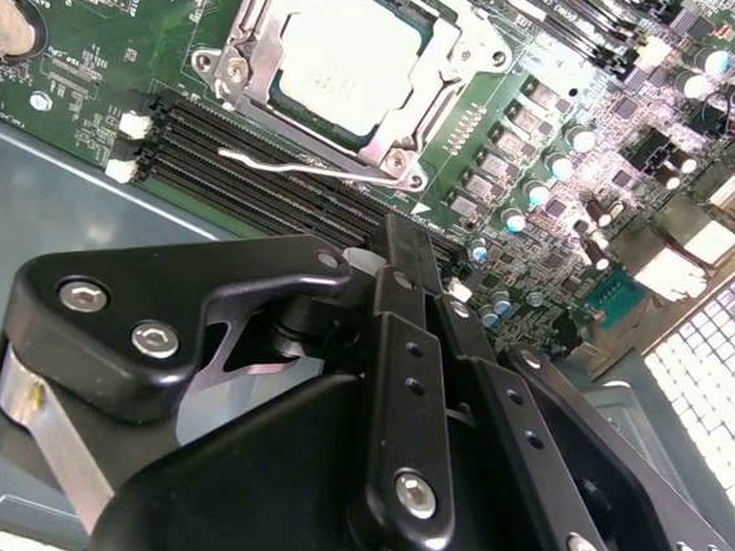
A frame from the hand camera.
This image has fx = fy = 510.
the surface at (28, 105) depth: 0.201 m
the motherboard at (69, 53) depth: 0.189 m
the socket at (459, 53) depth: 0.181 m
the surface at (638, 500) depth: 0.086 m
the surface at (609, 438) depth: 0.099 m
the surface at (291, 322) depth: 0.108 m
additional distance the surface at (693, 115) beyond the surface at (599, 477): 0.102 m
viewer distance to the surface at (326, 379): 0.086 m
